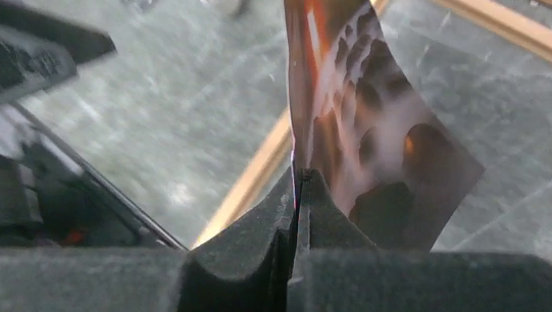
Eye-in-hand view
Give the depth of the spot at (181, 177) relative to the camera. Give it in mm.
504 mm
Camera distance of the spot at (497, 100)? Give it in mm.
394 mm
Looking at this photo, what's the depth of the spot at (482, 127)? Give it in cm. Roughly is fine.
40 cm
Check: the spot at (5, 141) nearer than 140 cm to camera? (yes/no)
yes
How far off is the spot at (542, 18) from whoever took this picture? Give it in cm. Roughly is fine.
39 cm
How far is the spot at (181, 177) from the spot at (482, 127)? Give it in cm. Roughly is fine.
32 cm
